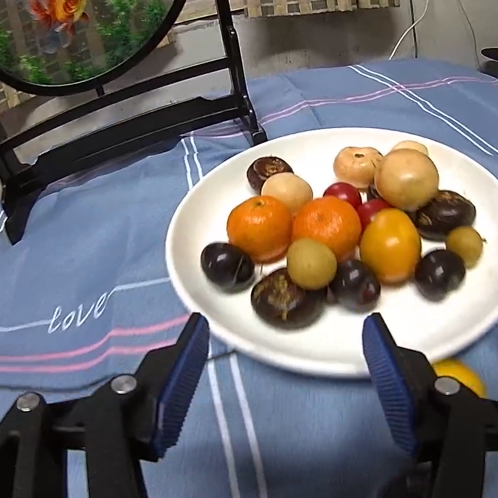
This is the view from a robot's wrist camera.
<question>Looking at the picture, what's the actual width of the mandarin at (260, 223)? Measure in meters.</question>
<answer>0.043 meters</answer>
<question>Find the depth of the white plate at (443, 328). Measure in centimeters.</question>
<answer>Around 17.4 centimeters.</answer>
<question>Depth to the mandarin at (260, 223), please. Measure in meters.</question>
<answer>Roughly 0.219 meters from the viewpoint.</answer>
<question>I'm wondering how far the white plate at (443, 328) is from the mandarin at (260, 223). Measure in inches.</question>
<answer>roughly 5.1 inches</answer>
